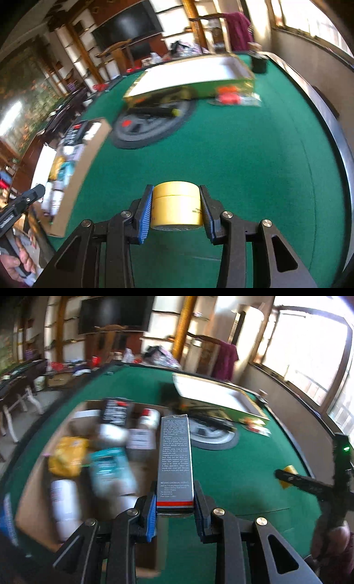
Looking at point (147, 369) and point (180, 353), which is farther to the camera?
point (180, 353)

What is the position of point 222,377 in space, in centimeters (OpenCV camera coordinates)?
(43.0, -60.0, 121.5)

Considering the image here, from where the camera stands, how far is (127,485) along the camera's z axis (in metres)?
0.184

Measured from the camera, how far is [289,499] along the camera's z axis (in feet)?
0.812

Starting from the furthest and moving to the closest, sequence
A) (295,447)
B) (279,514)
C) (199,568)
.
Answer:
(295,447)
(279,514)
(199,568)

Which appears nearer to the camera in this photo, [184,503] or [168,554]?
[184,503]

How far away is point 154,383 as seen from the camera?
517 millimetres

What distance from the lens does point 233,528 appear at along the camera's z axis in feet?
0.190

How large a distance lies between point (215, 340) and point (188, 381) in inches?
36.20

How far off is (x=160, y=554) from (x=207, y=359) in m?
1.439

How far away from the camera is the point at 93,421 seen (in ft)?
0.793

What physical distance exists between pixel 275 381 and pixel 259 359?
0.657m

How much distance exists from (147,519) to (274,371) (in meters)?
2.040

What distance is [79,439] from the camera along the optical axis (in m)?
0.210

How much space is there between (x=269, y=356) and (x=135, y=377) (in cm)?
199.4

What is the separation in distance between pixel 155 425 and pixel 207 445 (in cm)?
12.4

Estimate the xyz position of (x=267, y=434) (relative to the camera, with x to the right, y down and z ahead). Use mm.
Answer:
(319, -23, 432)

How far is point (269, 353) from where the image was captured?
144.0cm

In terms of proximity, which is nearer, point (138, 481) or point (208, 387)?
point (138, 481)

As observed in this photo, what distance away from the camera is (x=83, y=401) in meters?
0.350

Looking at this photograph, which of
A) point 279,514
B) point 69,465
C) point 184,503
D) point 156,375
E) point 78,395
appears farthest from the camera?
point 156,375

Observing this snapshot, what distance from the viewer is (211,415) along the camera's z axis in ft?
1.356

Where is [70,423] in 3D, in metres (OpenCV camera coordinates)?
(-0.224, -0.037, 0.236)
